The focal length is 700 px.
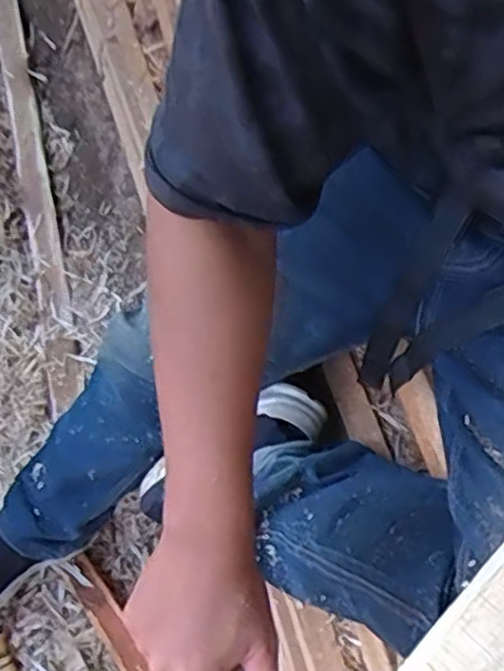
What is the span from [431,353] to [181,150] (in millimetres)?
244

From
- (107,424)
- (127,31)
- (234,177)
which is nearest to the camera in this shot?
(234,177)

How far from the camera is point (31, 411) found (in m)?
1.109

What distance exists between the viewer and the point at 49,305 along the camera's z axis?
1187mm

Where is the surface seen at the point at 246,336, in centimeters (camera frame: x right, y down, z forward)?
(-0.3, 0.1, 41.5)

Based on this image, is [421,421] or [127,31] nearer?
[421,421]

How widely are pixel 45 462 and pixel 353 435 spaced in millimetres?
414

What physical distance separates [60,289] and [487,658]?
96.1 centimetres

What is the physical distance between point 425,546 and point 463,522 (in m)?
0.057

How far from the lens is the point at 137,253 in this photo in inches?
46.44

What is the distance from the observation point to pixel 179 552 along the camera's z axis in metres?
0.425

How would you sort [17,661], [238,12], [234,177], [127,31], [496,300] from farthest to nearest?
[127,31] → [17,661] → [496,300] → [234,177] → [238,12]

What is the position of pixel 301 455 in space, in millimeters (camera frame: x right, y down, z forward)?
(47, 114, 659)

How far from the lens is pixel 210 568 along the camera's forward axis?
41.7cm

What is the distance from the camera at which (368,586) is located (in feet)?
1.716

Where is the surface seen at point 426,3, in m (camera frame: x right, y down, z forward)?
(0.064, -0.121, 0.261)

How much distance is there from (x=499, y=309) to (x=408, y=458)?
0.272 meters

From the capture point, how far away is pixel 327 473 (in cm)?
62.6

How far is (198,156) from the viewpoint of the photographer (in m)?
0.358

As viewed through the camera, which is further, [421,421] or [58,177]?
[58,177]

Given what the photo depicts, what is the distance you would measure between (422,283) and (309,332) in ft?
0.423

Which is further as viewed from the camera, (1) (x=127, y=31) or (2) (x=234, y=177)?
(1) (x=127, y=31)

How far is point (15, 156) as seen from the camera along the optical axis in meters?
1.313
